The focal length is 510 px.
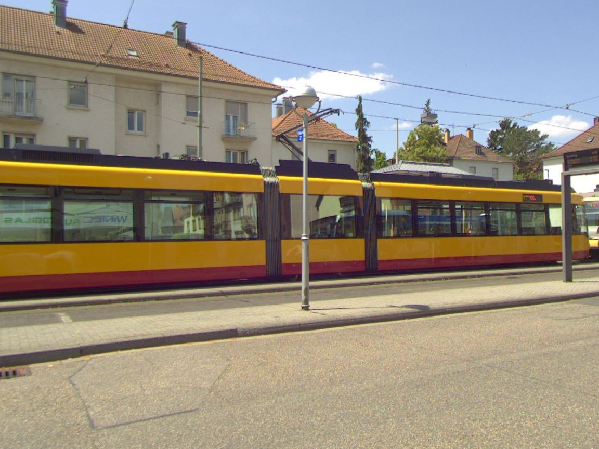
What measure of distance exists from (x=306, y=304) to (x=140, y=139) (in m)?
23.8

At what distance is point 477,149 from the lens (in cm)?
7414

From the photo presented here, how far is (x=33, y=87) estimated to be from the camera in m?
26.4

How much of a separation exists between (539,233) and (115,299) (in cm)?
1666

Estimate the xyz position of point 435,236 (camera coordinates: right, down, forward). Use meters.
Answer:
(4.64, 0.38, 17.45)

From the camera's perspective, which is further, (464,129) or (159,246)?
(464,129)

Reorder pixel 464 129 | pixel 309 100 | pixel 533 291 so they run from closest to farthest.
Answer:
pixel 309 100, pixel 533 291, pixel 464 129

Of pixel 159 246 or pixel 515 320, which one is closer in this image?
pixel 515 320

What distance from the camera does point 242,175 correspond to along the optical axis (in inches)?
546

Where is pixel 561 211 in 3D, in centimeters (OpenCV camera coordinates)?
(696, -34, 1356)

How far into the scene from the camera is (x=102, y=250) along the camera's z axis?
39.2 ft

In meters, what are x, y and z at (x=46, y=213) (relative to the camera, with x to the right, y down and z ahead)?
(-6.70, -0.29, 13.57)

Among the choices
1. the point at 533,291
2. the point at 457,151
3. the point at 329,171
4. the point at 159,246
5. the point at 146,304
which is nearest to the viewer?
the point at 146,304

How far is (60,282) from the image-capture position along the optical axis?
11448 millimetres

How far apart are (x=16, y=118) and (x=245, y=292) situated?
68.0ft

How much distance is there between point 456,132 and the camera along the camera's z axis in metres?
76.3

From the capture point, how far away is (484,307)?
938 centimetres

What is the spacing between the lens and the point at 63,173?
11576mm

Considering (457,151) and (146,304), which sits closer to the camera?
(146,304)

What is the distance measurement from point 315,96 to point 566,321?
5323mm

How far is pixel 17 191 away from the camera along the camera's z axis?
36.5 feet

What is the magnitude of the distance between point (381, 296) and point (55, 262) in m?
7.21

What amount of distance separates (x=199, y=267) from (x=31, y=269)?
3830 millimetres
